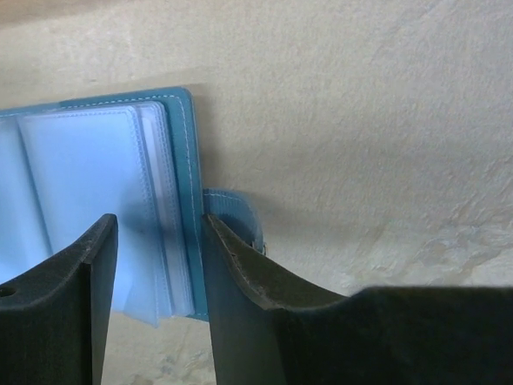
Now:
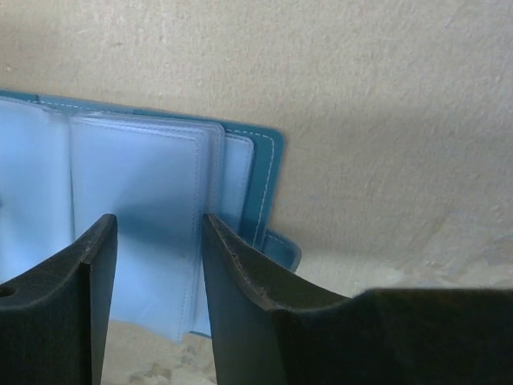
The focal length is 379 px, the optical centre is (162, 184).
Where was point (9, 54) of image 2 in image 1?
out of view
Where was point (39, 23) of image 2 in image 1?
[21, 62]
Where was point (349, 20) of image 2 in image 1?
[290, 59]
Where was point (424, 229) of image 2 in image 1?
[368, 236]
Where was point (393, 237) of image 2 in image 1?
[342, 244]
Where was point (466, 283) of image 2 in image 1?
[408, 283]
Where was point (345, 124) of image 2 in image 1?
[294, 146]
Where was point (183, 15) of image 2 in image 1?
[148, 55]
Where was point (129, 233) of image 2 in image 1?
hidden
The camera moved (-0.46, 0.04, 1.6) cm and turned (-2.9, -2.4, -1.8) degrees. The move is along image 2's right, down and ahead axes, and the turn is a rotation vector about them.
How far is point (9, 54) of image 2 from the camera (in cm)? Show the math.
Same point in image 1: out of view, so can't triangulate
Depth ≈ 15.7 cm
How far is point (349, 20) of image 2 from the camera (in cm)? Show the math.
Same point in image 1: (290, 59)
Lens distortion: small
Corrected for the turn = (290, 59) rotated by (2.9, 2.4, 1.8) degrees = (315, 40)
Parallax in x = 315 − 349 = -34 px
Pixels from centre = 315 − 162 = 153 px
Depth = (focal length × move right − pixels from centre × move ahead) ÷ parallax = (379 × (-0.46) − 153 × 1.6) ÷ (-34) = (-174.34 − 244.8) ÷ (-34) = -419.14 ÷ (-34) = 12.3 cm
